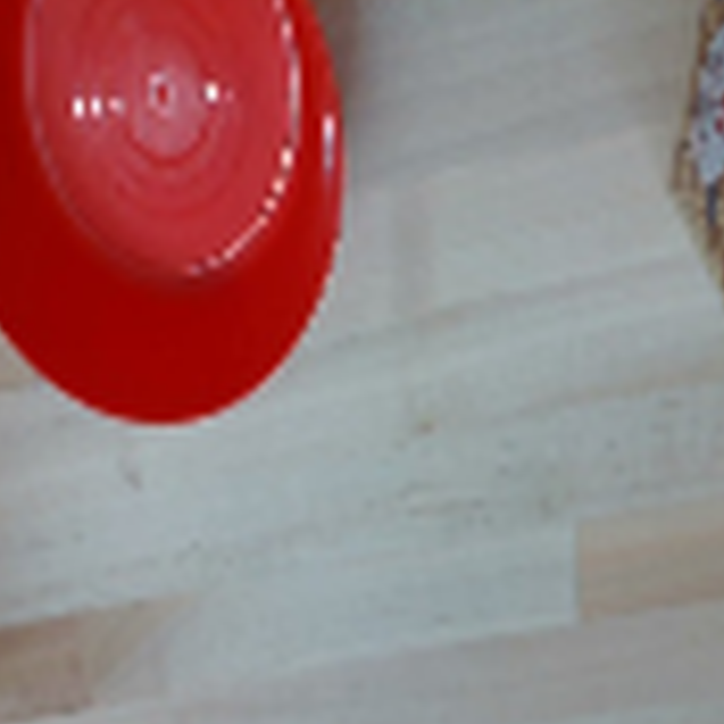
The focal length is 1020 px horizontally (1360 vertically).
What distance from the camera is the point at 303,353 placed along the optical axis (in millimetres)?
344

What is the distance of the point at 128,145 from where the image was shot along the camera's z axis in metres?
0.318

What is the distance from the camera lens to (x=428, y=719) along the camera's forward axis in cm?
39.4

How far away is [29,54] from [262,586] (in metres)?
0.158

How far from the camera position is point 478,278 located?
1.108 ft

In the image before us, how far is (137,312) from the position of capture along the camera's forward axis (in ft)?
1.062

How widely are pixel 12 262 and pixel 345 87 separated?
0.108 metres

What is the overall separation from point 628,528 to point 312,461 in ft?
0.377

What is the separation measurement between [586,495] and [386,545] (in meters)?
0.072

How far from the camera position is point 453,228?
33.2cm

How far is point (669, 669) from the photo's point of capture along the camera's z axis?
38.5 cm

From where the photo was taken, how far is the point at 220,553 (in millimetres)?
368

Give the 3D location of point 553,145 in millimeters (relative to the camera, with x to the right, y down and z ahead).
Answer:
(60, -50, 324)

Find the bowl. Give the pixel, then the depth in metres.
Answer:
(137,145), 0.318 metres

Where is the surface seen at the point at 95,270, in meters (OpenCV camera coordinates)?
(-0.083, -0.021, 0.323)
